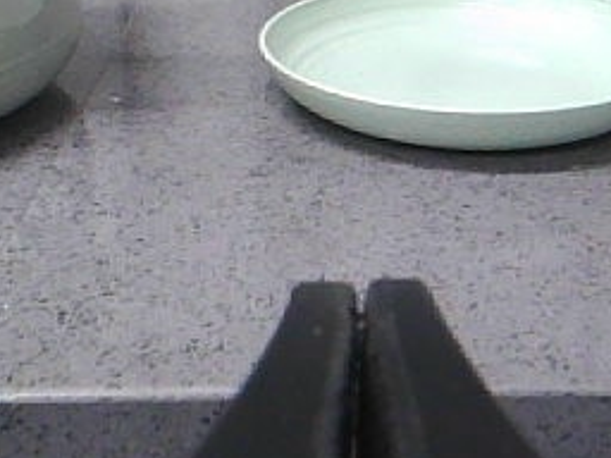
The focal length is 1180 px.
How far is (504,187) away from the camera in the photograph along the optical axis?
1.533ft

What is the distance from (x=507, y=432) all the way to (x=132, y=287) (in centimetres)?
32.3

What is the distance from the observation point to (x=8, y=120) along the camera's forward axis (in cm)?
54.0

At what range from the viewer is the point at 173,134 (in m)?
0.521

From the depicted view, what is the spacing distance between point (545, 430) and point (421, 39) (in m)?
0.293

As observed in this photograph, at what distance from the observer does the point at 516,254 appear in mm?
419

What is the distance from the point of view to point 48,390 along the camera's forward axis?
1.170 feet

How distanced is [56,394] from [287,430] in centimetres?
27.6

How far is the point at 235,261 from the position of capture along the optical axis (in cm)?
42.0

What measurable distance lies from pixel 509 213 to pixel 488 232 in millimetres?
18

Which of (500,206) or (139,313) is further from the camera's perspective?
(500,206)

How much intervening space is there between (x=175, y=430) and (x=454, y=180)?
169mm

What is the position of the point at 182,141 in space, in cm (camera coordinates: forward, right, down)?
(51.2, -5.3, -3.7)

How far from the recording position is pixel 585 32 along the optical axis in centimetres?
58.5

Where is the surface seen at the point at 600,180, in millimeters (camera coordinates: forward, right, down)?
(470, 118, -19)

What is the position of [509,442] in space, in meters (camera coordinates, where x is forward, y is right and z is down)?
(0.089, 0.015, 0.015)

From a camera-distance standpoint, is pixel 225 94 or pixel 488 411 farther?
pixel 225 94

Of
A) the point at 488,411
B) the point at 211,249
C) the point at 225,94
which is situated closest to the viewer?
the point at 488,411

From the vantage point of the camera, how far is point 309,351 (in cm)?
10.2

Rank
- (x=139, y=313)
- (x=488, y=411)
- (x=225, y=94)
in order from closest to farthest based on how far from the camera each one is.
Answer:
1. (x=488, y=411)
2. (x=139, y=313)
3. (x=225, y=94)

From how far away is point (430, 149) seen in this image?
0.500 meters

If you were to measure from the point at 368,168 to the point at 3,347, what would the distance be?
0.562 ft

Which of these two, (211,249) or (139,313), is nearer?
(139,313)
